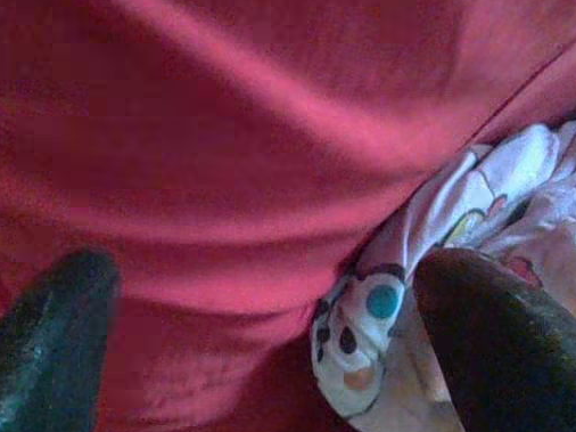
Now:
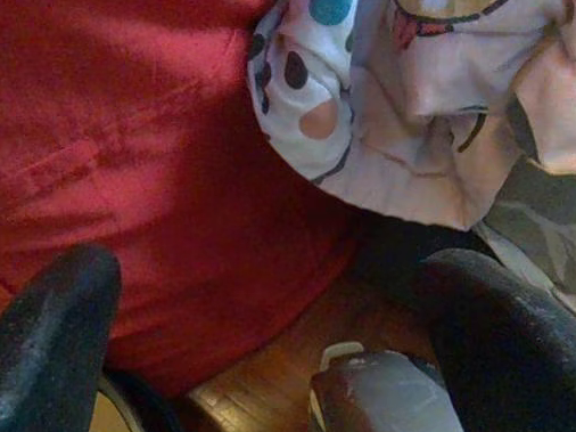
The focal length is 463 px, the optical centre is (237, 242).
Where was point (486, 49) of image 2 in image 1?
hidden
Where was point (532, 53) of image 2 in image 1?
hidden
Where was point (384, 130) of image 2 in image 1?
[406, 393]
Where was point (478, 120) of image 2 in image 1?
hidden
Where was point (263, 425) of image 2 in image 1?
out of view
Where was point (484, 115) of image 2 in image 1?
hidden
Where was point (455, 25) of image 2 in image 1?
hidden
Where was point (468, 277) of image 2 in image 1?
on the gripper
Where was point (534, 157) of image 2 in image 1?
out of view
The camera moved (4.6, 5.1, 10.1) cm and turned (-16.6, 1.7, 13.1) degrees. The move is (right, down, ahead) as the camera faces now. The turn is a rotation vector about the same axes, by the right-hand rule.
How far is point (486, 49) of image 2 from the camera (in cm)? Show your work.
Match in image 1: hidden, so can't triangulate
Estimated depth ≈ 24.5 cm
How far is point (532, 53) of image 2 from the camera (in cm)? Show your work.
Match in image 1: hidden, so can't triangulate
Estimated depth ≈ 23.9 cm
